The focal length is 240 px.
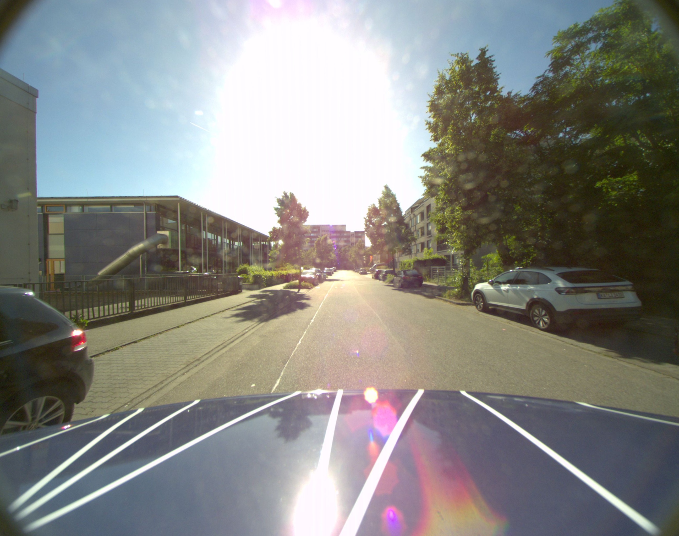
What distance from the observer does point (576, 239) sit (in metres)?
8.30

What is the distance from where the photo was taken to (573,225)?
8285 millimetres

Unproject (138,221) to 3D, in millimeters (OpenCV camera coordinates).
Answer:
(-15544, -3811, 18340)

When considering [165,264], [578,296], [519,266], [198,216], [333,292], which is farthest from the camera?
[198,216]

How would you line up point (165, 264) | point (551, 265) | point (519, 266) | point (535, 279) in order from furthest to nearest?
1. point (165, 264)
2. point (519, 266)
3. point (551, 265)
4. point (535, 279)

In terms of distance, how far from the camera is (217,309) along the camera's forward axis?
965 centimetres

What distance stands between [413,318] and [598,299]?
4.40 metres

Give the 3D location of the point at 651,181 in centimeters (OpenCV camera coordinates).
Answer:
(892, -256, 685)

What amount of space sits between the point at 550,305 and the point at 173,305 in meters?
13.2

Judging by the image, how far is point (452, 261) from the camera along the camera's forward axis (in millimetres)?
31638

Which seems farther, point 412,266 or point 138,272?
point 412,266

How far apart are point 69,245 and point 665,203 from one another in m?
31.7

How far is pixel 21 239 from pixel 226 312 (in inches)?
296

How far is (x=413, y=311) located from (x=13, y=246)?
14.4 m

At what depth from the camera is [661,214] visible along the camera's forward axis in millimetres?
6235

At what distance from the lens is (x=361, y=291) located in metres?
17.8

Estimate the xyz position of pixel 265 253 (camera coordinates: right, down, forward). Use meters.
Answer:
(-13.03, -2.90, 41.20)

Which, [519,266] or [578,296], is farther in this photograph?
[519,266]

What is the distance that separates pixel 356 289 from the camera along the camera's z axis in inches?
734

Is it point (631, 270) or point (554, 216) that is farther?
point (554, 216)

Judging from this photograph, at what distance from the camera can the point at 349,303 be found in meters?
11.5

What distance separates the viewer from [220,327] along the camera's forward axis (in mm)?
7013

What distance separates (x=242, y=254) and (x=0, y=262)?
24.2 metres
